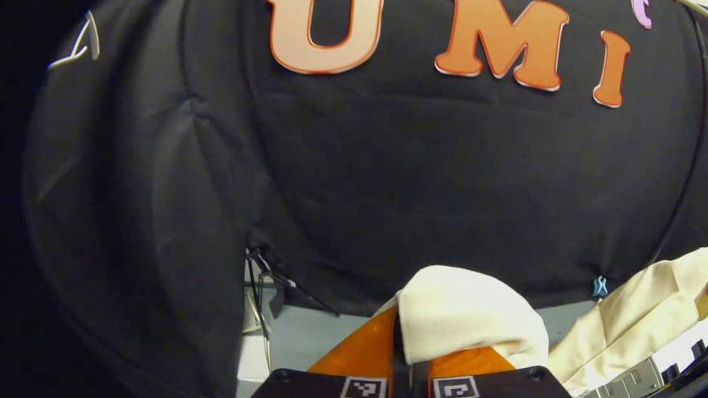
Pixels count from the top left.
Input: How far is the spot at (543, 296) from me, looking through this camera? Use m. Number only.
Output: 1.035
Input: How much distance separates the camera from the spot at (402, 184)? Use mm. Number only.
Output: 754
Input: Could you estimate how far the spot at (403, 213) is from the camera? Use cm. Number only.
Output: 81.9
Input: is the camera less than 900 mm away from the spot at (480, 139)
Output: Yes
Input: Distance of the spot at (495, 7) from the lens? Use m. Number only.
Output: 0.397
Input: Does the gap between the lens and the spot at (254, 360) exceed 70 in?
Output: No
